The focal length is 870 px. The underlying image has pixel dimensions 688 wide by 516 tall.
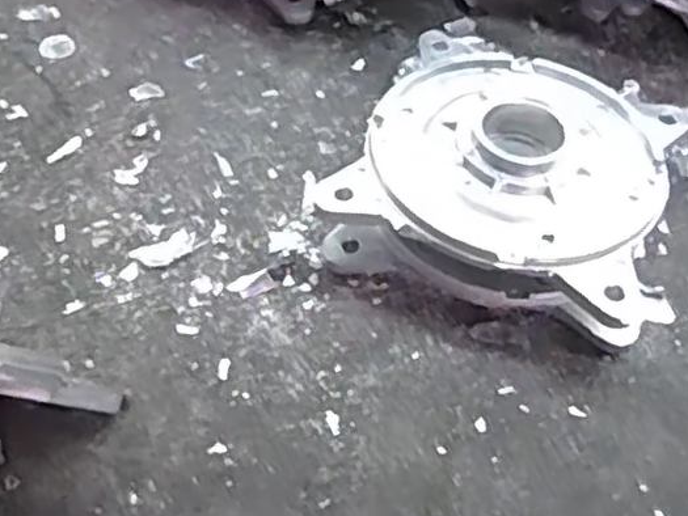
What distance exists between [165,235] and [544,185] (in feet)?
0.578

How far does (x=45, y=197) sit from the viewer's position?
0.421m

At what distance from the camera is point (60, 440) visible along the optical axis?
35.4cm

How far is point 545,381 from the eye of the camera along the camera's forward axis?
14.83 inches

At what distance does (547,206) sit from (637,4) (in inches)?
7.99

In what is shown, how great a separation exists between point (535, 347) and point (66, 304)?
0.683 feet

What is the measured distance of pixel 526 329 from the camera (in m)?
0.391

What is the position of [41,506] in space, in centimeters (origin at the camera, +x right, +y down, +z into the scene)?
(-11.4, 9.4, 34.1)

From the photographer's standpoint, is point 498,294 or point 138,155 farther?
point 138,155

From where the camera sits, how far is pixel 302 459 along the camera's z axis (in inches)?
13.94

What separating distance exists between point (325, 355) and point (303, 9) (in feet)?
0.701

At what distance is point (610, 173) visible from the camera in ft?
1.285

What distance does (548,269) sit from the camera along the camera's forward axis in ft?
1.172

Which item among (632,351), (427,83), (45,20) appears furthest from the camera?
(45,20)

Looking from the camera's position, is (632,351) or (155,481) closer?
(155,481)

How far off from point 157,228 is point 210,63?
109 mm

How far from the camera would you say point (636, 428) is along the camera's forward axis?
1.199ft

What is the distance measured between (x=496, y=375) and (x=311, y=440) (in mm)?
85

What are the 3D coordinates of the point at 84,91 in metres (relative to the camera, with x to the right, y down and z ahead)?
(-0.135, -0.088, 0.461)

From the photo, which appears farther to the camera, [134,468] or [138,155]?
[138,155]

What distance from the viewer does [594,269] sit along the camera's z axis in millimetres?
358

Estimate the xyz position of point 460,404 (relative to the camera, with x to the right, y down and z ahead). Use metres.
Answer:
(0.050, 0.062, 0.369)

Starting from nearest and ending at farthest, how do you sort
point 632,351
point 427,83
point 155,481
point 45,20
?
1. point 155,481
2. point 632,351
3. point 427,83
4. point 45,20
